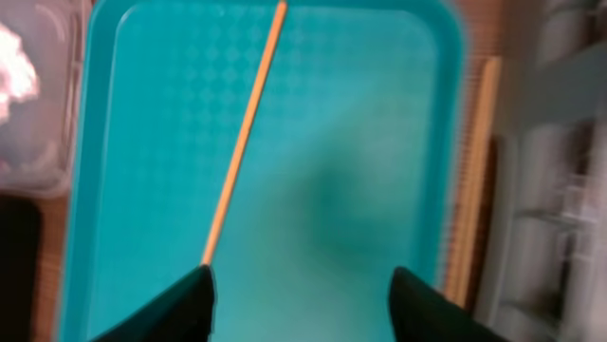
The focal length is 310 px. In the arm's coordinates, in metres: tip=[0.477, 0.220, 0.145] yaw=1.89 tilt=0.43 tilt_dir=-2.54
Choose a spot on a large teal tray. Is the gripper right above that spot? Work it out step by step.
Large teal tray: at (338, 218)
Spot straight below the gripper: (325, 211)
Error right in the picture ~ 0.010 m
Error up in the picture ~ -0.005 m
Picture right, in the arm's axes = (cos(yaw), sin(yaw)) = (cos(1.89), sin(1.89)) = (-0.314, 0.949)
Picture up, in the arm's axes = (-sin(yaw), cos(yaw)) = (-0.949, -0.314)
Move = error right * picture right + error up * picture up = 0.010 * (-0.314, 0.949) + (-0.005) * (-0.949, -0.314) = (0.002, 0.011) m
Goal = tip + move = (0.477, 0.220) + (0.002, 0.011) = (0.479, 0.231) m
Length of the move = sqrt(0.002**2 + 0.011**2) = 0.011 m
Lined up (within 0.02 m)? 0.011 < 0.02, so yes
